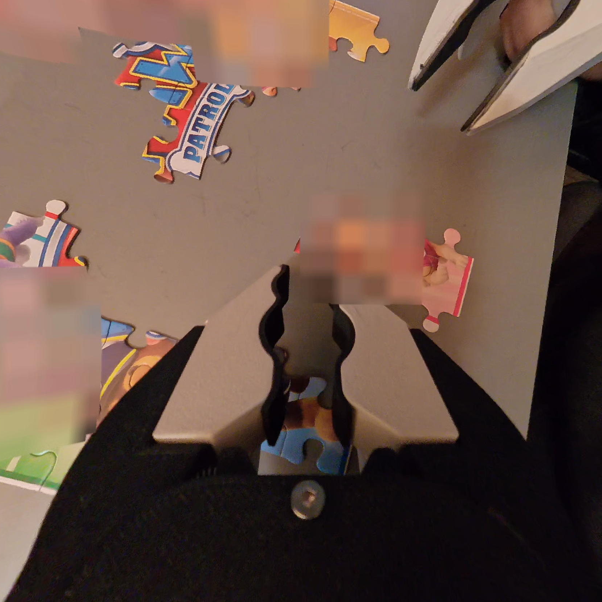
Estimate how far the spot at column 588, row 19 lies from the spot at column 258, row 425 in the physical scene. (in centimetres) 16.1cm
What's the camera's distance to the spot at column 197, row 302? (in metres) 0.154m
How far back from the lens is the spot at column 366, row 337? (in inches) 3.6in
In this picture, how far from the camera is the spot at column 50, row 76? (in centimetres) 16.9cm
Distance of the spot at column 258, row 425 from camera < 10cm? yes
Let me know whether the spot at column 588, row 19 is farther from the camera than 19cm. no
